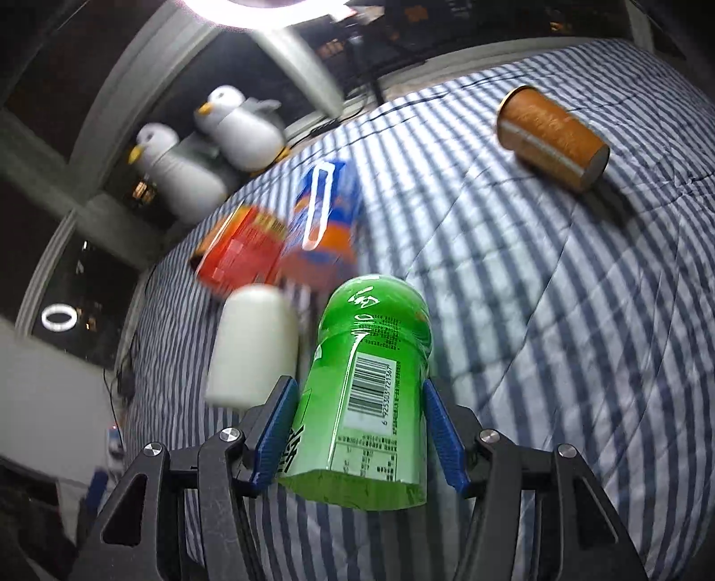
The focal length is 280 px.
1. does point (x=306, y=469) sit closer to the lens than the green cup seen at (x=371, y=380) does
yes
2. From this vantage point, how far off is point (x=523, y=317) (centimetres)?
16.0 cm
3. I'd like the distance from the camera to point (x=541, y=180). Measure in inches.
7.2 in
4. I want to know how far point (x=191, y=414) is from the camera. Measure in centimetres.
29.6 cm
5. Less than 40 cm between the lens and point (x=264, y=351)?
yes
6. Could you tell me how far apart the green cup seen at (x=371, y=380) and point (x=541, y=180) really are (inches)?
8.9 in
